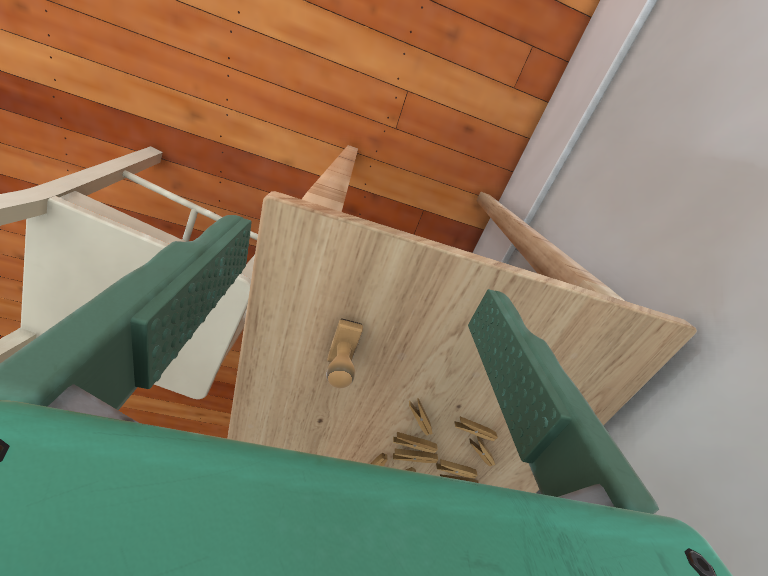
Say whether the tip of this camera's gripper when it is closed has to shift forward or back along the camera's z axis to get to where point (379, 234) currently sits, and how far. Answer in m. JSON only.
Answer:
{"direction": "forward", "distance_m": 0.202}

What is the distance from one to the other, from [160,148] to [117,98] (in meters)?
0.152

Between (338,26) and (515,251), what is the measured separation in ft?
2.517

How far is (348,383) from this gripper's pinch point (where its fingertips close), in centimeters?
23.7

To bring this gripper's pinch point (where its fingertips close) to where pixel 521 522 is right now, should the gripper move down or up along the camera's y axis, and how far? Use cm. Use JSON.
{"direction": "down", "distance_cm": 3.7}

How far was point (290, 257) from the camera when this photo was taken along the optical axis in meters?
0.359

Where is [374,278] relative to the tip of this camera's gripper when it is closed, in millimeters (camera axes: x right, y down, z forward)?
(-5, -6, 228)

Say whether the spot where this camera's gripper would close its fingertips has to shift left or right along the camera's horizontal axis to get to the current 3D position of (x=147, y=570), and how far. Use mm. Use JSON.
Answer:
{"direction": "left", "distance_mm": 16}

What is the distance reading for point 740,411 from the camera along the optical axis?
379 mm

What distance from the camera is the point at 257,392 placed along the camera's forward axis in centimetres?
46.2

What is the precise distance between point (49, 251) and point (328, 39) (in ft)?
2.690

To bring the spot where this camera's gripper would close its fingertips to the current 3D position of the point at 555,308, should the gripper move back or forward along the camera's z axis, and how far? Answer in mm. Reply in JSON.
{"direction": "forward", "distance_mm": 253}

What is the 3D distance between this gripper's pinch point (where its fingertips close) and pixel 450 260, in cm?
23.4

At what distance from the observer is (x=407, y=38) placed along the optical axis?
0.876 metres

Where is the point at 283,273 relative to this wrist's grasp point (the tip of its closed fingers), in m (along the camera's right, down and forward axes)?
(-0.106, -0.012, 0.223)

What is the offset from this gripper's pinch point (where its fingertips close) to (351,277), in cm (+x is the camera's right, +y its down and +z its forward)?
(-3.1, -0.7, 22.7)

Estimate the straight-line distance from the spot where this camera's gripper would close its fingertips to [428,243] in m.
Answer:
0.225

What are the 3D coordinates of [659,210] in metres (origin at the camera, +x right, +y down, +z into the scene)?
(0.456, -0.128, 0.545)

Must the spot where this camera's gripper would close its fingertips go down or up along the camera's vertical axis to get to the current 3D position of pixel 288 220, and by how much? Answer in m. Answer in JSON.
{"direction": "up", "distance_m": 0.065}

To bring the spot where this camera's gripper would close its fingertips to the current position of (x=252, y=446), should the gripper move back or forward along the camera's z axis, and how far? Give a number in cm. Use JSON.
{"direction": "back", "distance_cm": 10.2}
